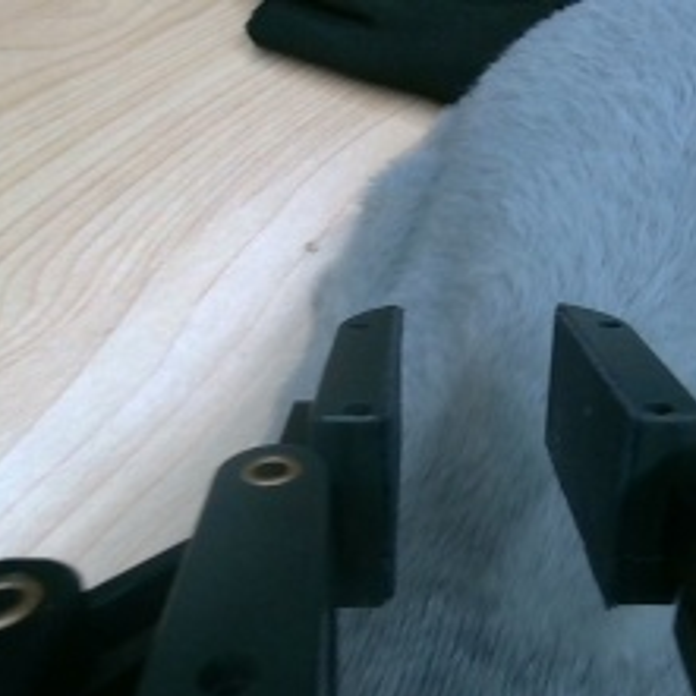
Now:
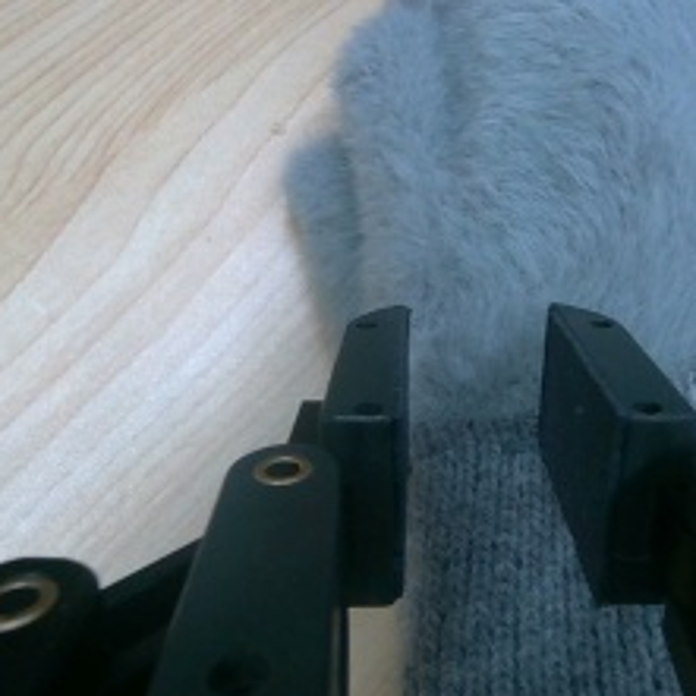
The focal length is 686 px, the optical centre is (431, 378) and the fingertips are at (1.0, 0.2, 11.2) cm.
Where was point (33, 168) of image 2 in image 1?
[80, 278]
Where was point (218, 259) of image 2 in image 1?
[253, 373]
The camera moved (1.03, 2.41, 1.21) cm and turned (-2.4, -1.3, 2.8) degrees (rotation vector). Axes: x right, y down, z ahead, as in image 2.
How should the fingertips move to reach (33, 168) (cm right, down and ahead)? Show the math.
In image 1: (80, 278)
Lens distortion: small
Without the rotation = (80, 278) rotated by (2.4, 1.3, -2.8) degrees = (92, 267)
Shift in y = 267 - 168 = 99 px
Pixels from centre = 267 - 378 = -111 px
Depth = (focal length × move down - pixels from centre × move ahead) / shift = (686 × 2.41 - (-111) × 1.21) / 99 = (1653.26 - (-134.31)) / 99 = 1787.57 / 99 = 18.1 cm
Right of the camera ≈ -10.7 cm
Down from the camera ≈ -5.6 cm
Offset = (right, down, depth) - fingertips = (-10.7, -5.6, 18.1) - (1.0, 0.2, 11.2) = (-11.7, -5.8, 6.9) cm
Between the fingers? no
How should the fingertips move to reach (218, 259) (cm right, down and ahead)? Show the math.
In image 1: (253, 373)
Lens distortion: small
Without the rotation = (253, 373) rotated by (2.4, 1.3, -2.8) degrees = (269, 353)
Shift in y = 353 - 259 = 94 px
Pixels from centre = 353 - 378 = -25 px
Depth = (focal length × move down - pixels from centre × move ahead) / shift = (686 × 2.41 - (-25) × 1.21) / 94 = (1653.26 - (-30.25)) / 94 = 1683.51 / 94 = 17.9 cm
Right of the camera = (x - centre x) × depth / focal length = (218 - 431) × 17.9 / 686 = -5.6 cm
Down from the camera = (y - centre y) × depth / focal length = (259 - 378) × 17.9 / 686 = -3.1 cm
Offset = (right, down, depth) - fingertips = (-5.6, -3.1, 17.9) - (1.0, 0.2, 11.2) = (-6.6, -3.3, 6.7) cm
Between the fingers? no
